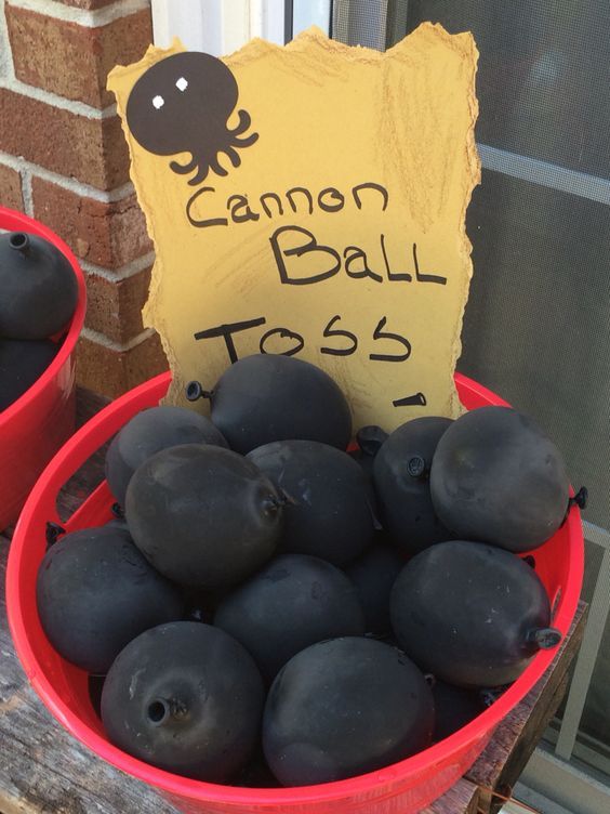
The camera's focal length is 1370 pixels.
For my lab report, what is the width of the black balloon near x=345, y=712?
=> approximately 8 cm
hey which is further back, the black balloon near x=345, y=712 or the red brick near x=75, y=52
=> the red brick
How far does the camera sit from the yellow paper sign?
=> approximately 98 cm
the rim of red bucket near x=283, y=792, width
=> approximately 30 cm
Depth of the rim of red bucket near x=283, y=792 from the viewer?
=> approximately 77 cm
